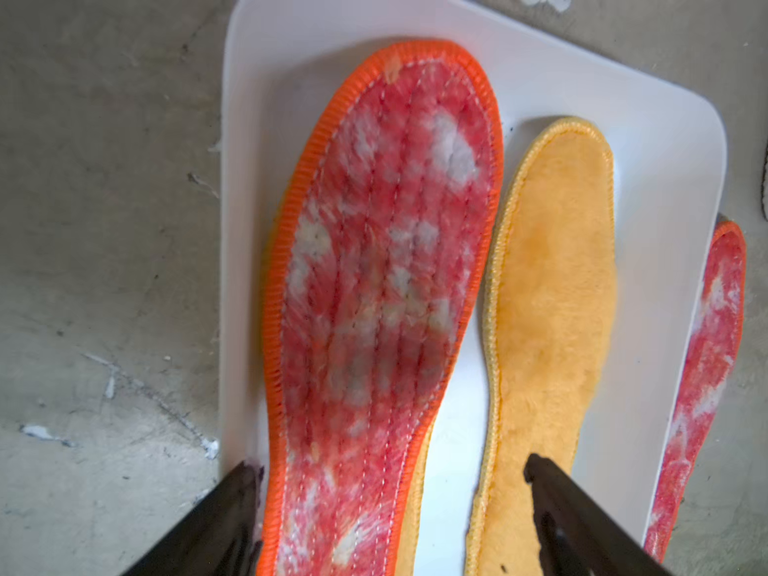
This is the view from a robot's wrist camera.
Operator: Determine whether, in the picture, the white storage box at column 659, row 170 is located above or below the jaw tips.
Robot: above
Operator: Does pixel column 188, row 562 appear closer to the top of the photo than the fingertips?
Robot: no
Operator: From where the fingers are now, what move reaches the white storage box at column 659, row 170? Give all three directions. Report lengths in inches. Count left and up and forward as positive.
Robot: (-4.7, 2.6, 3.9)
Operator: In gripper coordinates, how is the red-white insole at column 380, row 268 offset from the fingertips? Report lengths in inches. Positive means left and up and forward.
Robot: (0.3, 1.7, 1.6)
